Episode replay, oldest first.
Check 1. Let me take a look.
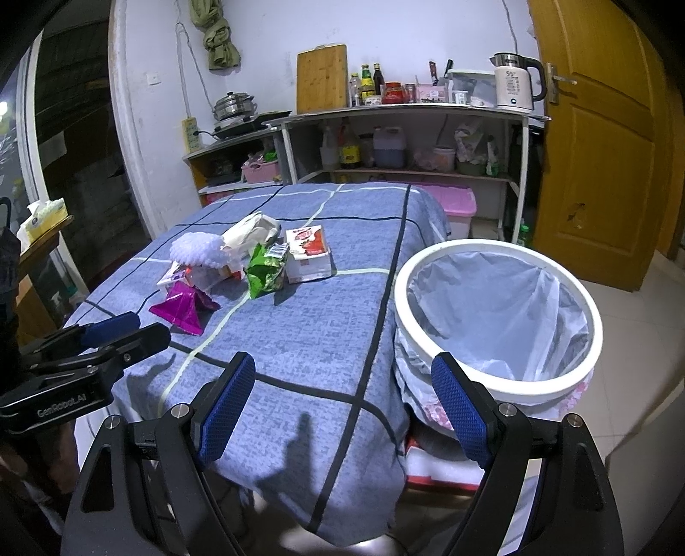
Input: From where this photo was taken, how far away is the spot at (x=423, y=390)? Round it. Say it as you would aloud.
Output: twenty centimetres
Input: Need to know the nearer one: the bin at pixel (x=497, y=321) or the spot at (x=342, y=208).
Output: the bin at pixel (x=497, y=321)
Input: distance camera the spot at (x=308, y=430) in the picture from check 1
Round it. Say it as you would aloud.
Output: sixteen centimetres
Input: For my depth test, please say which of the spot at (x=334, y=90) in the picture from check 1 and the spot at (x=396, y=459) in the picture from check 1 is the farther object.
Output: the spot at (x=334, y=90) in the picture from check 1
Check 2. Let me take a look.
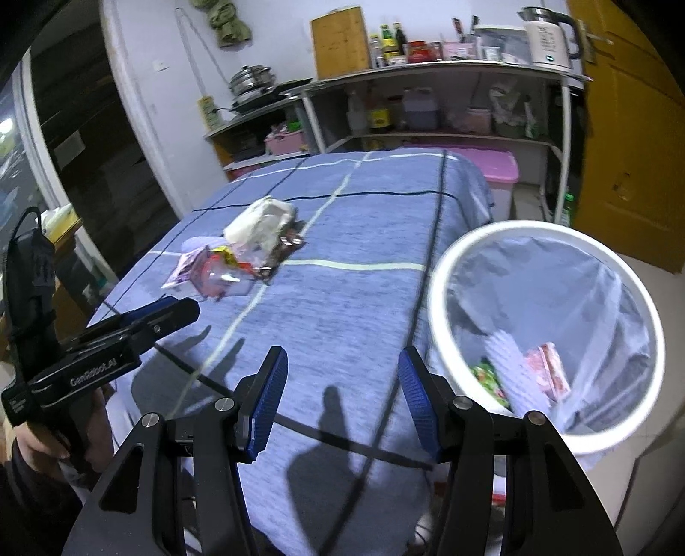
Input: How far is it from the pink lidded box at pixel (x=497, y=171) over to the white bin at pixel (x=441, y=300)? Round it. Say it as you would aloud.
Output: eighty centimetres
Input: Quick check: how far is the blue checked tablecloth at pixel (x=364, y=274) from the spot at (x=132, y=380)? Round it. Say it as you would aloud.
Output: twenty-seven centimetres
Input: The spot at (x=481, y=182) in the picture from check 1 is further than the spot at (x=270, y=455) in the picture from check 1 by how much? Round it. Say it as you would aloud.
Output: ninety-eight centimetres
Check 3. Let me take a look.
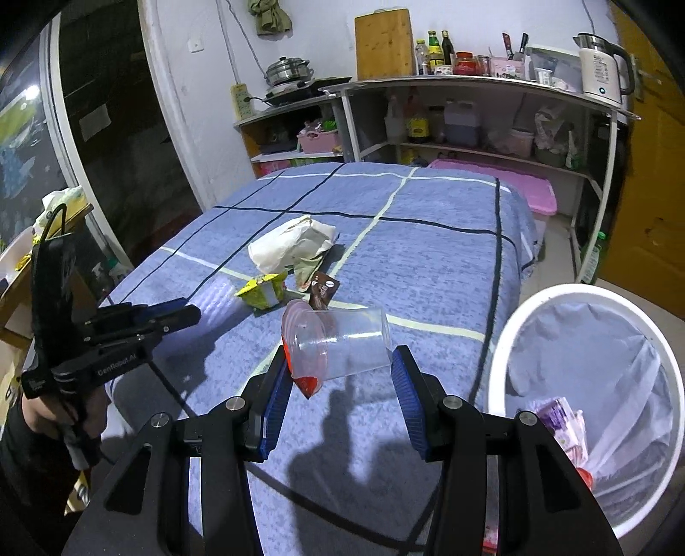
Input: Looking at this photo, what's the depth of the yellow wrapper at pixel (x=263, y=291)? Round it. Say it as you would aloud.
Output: twenty-two centimetres
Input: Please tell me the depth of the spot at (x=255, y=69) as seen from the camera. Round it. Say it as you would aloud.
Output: one hundred eight centimetres
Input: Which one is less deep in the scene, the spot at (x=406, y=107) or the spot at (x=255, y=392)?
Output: the spot at (x=255, y=392)
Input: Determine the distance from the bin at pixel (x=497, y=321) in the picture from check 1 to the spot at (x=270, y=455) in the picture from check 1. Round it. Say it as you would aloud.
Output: thirty-two centimetres
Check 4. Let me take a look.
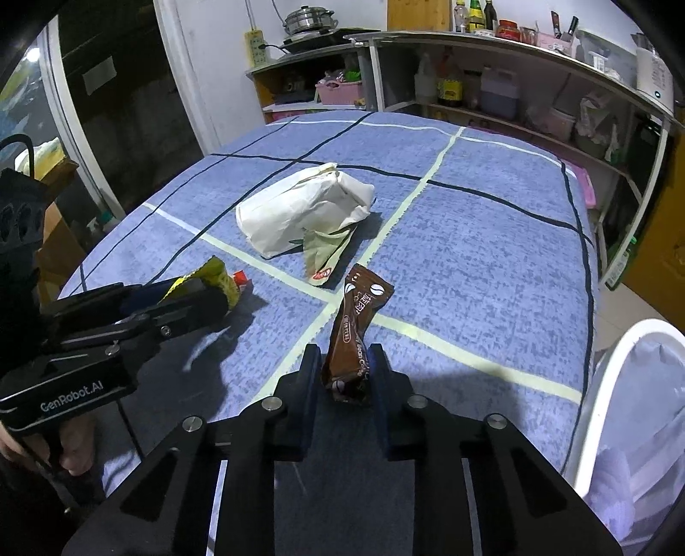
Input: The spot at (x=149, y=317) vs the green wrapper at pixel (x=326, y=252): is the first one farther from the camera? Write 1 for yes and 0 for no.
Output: 0
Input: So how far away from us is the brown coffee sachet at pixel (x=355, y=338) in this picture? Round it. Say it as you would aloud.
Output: twelve centimetres
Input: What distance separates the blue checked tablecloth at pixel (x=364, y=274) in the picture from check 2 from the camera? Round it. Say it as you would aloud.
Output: twenty-three centimetres
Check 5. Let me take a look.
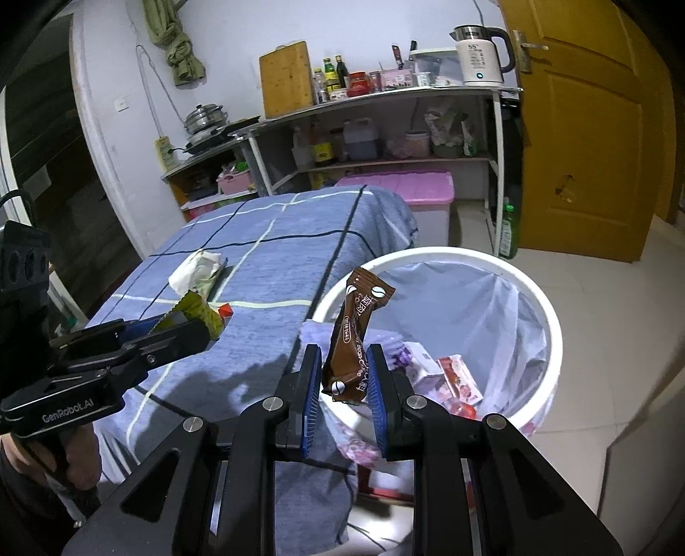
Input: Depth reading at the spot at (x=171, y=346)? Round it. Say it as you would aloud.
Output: twelve centimetres
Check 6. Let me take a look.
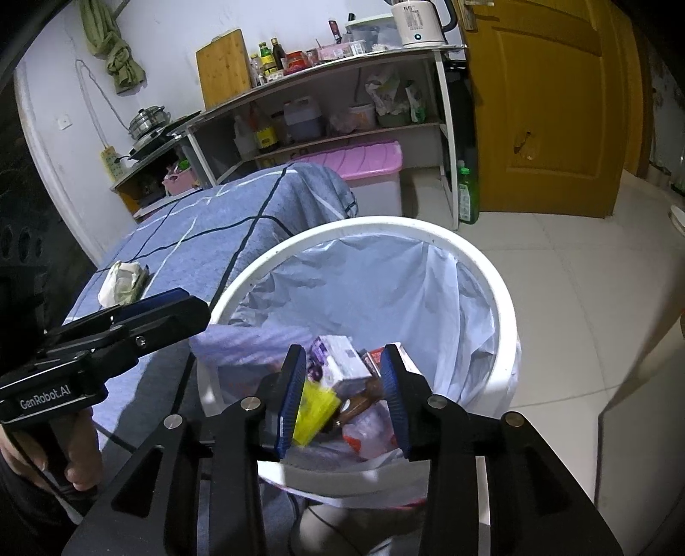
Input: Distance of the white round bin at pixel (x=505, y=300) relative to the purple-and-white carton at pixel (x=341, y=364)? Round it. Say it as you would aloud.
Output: thirteen centimetres
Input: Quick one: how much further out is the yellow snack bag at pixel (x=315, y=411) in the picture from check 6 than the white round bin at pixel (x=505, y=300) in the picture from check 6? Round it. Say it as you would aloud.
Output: four centimetres
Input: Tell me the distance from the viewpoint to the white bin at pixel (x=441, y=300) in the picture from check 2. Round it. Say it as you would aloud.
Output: eighteen centimetres
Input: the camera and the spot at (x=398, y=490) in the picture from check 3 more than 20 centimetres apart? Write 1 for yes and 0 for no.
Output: 0
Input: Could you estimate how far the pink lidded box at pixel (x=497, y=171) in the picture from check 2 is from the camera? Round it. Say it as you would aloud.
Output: seventy-one centimetres
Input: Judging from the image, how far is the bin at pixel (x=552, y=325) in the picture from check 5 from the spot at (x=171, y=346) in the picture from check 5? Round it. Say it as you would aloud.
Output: twenty-eight centimetres
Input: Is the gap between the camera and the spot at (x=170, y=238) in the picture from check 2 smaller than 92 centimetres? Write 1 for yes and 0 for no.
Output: 1
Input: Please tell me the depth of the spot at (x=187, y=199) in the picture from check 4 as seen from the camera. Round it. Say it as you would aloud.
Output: twenty-six centimetres
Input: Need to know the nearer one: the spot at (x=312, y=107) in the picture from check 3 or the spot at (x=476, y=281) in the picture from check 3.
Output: the spot at (x=476, y=281) in the picture from check 3
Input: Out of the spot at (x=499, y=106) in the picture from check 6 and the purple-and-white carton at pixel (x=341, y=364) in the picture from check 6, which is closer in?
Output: the purple-and-white carton at pixel (x=341, y=364) in the picture from check 6
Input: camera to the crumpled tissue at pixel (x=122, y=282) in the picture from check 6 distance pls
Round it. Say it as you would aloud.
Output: twenty-six centimetres
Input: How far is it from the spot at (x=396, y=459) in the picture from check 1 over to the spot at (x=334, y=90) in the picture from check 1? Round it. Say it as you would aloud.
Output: one hundred forty-seven centimetres
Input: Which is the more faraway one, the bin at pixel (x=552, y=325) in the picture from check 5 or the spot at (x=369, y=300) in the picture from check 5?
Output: the bin at pixel (x=552, y=325) in the picture from check 5
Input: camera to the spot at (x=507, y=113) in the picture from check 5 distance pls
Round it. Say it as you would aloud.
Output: seventy-seven centimetres
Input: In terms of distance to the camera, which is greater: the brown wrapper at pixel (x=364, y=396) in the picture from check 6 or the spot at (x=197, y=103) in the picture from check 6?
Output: the spot at (x=197, y=103) in the picture from check 6
